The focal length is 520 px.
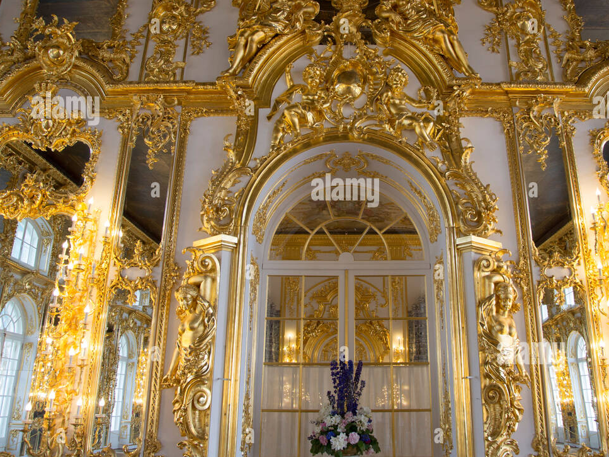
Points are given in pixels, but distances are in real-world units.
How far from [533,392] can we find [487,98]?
11.5ft

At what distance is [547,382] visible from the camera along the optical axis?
524 centimetres

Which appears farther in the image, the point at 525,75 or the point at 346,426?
the point at 525,75

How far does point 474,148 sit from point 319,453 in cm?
391

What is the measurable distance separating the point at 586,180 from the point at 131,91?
5.65 m

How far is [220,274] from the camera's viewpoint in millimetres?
5751

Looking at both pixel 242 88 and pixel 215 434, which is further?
pixel 242 88

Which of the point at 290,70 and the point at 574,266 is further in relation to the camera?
the point at 290,70

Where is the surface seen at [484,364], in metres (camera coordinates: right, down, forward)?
(1.85, 1.39, 5.23)

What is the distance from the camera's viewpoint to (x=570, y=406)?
5.16 m

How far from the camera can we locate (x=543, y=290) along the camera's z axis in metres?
5.51

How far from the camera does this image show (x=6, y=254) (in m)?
6.26

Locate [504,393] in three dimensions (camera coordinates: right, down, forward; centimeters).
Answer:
(202, 167, 513)

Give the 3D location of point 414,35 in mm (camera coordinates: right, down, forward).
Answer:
(1394, -2435, 6417)

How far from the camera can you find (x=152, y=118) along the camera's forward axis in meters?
6.58

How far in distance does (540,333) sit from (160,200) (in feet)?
14.8

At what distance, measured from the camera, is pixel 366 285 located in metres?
6.67

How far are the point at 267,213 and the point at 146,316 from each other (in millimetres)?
1917

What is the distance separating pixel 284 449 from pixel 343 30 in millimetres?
5159

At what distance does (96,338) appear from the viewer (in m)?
5.80

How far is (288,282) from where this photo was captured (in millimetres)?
6740
